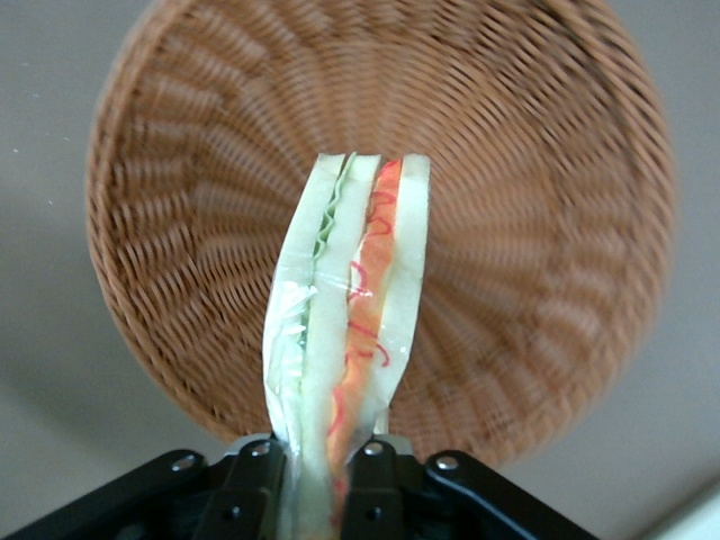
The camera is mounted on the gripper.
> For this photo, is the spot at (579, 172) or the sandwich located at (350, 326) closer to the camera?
The sandwich located at (350, 326).
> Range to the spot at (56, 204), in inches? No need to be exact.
~11 in.
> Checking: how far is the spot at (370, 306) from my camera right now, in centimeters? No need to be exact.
~14 cm.
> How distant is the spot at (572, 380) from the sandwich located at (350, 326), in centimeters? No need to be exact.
~16 cm.
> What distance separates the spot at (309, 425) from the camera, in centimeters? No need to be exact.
~12 cm.
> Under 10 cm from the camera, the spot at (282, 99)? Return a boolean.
False
